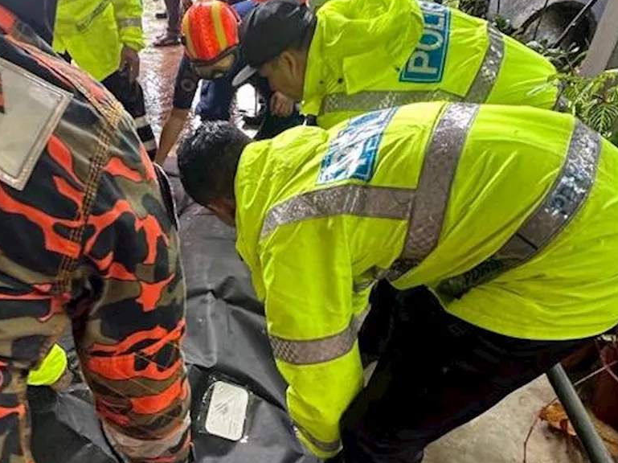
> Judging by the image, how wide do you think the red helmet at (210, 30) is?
Looks like 0.22 meters.
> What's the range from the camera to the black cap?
That's 1.91 meters.
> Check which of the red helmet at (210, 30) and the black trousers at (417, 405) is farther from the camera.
the red helmet
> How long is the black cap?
Somewhere around 0.27 meters.
